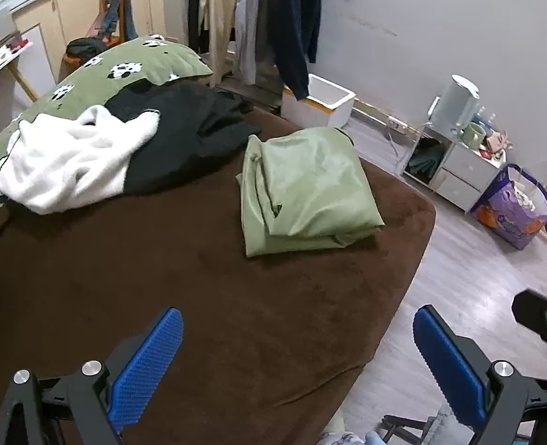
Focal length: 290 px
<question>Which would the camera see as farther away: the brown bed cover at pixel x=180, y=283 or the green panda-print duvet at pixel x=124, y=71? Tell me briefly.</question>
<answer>The green panda-print duvet is farther.</answer>
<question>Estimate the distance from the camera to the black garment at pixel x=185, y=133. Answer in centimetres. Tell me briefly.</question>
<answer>It's roughly 71.4 centimeters from the lens.</answer>
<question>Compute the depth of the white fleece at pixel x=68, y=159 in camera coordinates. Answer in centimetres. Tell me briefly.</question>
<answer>I'd estimate 58.3 centimeters.</answer>
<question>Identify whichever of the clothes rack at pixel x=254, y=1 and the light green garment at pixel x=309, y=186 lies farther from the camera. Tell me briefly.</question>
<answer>I think the clothes rack.</answer>
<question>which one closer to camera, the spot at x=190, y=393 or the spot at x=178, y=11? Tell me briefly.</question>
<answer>The closer one is the spot at x=190, y=393.</answer>
